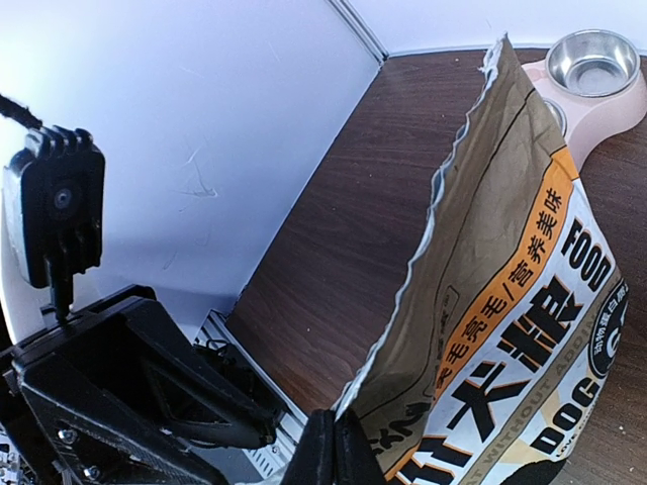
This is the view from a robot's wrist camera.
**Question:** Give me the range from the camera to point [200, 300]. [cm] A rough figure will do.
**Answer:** 65 cm

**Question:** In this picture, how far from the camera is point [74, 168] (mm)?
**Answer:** 98 mm

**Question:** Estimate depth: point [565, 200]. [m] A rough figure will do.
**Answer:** 0.12 m

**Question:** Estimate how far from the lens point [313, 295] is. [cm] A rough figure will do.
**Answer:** 54 cm

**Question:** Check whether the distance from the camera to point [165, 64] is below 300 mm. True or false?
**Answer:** False

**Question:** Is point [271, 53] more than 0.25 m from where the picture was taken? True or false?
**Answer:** True

